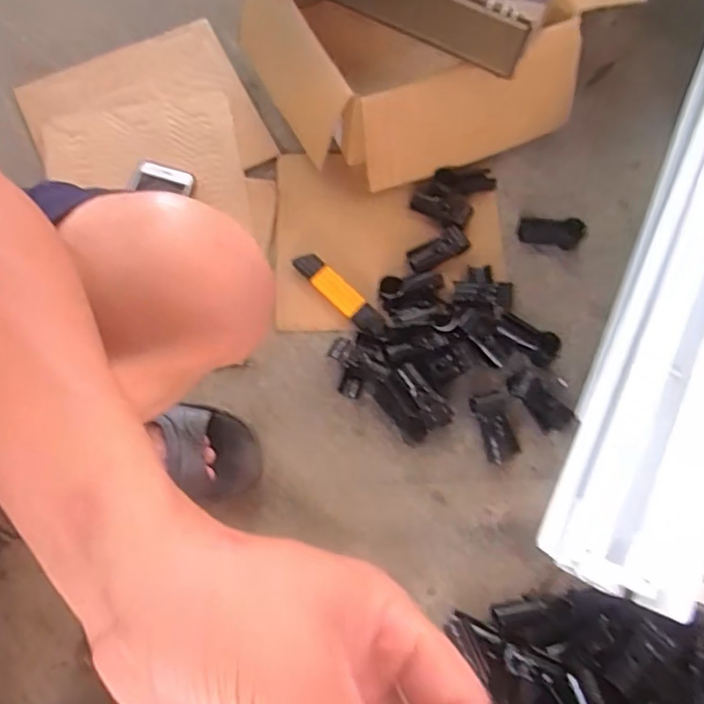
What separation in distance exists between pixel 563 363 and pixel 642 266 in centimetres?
17.1

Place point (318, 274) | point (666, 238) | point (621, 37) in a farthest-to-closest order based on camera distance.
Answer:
point (621, 37), point (318, 274), point (666, 238)

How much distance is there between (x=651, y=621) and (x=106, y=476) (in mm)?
627

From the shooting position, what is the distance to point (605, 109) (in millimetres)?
881

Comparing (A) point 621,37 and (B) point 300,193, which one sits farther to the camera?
(A) point 621,37

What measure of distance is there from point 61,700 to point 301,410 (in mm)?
391

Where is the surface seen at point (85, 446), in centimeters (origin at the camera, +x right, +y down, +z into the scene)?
(-9.8, 3.4, 21.0)

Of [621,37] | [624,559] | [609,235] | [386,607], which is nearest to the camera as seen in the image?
[386,607]

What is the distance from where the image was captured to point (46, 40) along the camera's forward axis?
2.798 ft

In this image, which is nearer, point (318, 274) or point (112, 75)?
point (318, 274)

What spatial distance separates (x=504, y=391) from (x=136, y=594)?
604mm

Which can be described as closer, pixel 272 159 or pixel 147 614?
pixel 147 614

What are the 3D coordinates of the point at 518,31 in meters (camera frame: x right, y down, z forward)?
(0.180, -0.353, 0.633)

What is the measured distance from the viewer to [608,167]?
0.849 m

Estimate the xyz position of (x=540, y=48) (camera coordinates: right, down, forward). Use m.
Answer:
(0.233, -0.381, 0.724)

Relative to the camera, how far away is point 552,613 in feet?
2.114

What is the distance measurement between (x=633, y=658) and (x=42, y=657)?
61.6 cm

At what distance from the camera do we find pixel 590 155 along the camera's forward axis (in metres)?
0.859

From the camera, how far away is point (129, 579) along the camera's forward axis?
182 millimetres

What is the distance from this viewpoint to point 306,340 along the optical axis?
73.2 centimetres

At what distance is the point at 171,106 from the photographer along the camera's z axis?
31.79 inches

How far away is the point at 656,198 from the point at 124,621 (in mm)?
687

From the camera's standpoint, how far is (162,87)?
0.812 metres
